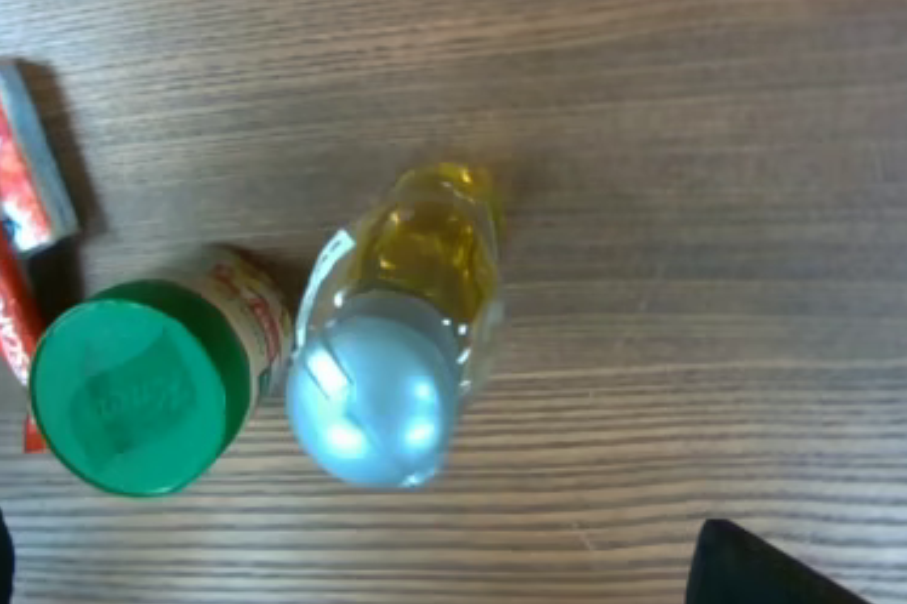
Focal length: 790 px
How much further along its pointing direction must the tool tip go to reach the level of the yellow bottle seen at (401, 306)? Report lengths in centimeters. 5.8 cm
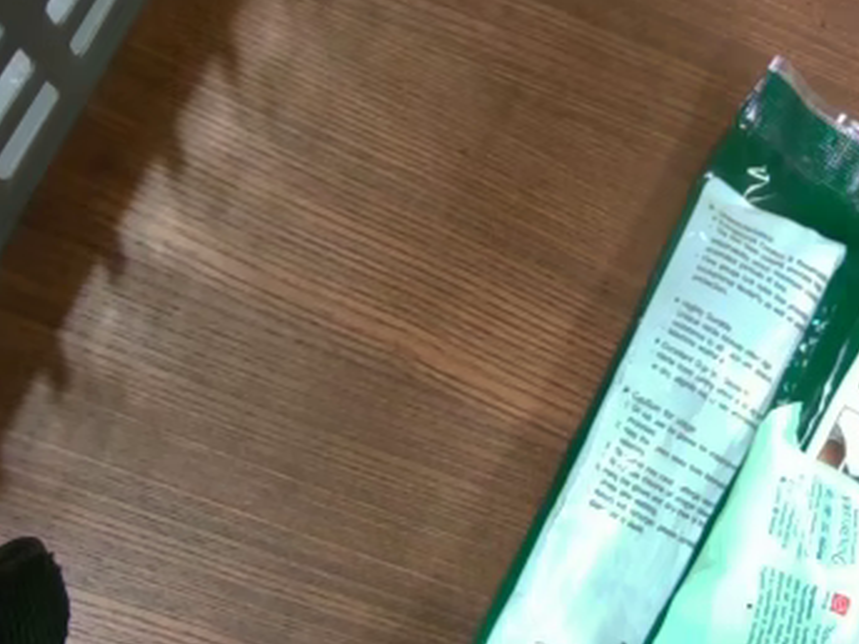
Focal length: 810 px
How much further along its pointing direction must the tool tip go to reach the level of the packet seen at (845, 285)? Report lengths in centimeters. 17.3 cm
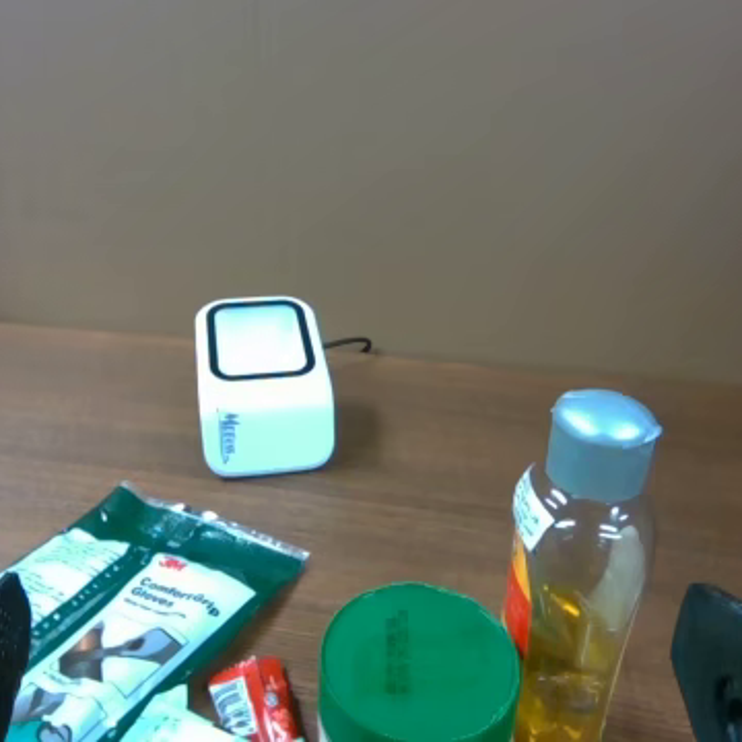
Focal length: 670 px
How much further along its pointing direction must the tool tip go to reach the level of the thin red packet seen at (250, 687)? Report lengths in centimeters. 13.6 cm
